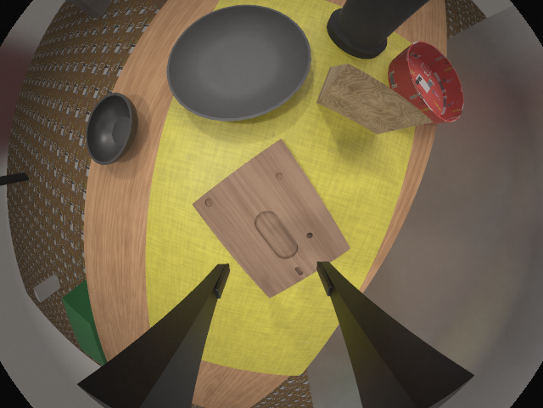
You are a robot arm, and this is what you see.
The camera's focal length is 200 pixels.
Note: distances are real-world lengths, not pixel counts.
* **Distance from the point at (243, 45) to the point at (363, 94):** 16.6 centimetres
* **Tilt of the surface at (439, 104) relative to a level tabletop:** 2°
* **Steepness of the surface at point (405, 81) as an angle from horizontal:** 89°
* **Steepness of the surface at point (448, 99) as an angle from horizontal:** 88°
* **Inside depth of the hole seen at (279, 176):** 0.4 centimetres
